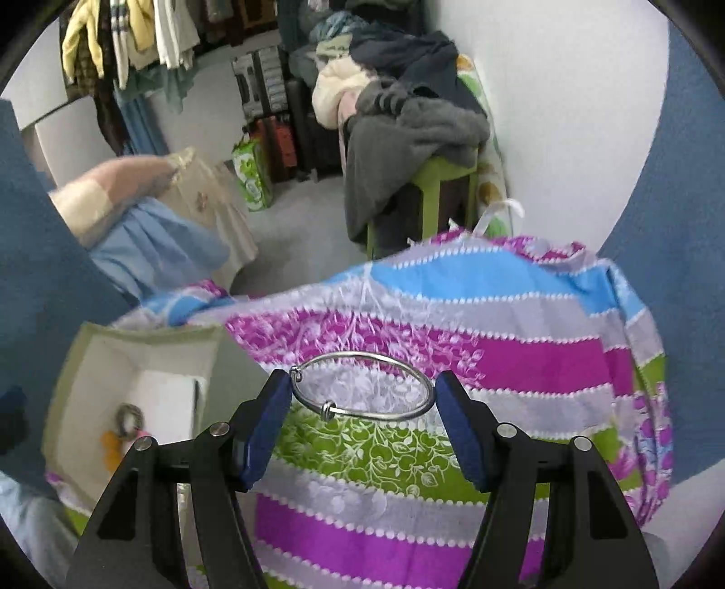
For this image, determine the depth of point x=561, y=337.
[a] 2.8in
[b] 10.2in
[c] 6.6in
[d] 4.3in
b
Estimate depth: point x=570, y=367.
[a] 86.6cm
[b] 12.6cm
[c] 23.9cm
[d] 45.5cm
c
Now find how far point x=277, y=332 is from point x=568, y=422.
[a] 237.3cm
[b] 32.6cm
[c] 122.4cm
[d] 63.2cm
b
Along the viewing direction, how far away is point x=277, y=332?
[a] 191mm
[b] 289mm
b
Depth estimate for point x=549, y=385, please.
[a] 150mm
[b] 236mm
b
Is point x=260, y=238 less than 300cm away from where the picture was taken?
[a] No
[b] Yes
b
